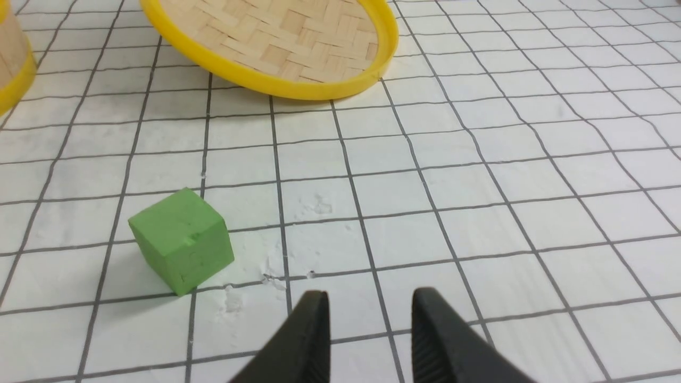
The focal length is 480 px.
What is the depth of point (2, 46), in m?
0.349
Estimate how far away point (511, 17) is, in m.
0.506
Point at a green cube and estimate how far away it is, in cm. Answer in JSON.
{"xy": [178, 227], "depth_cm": 23.6}
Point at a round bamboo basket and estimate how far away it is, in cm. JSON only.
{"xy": [17, 64], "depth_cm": 36.8}
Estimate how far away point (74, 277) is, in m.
0.255
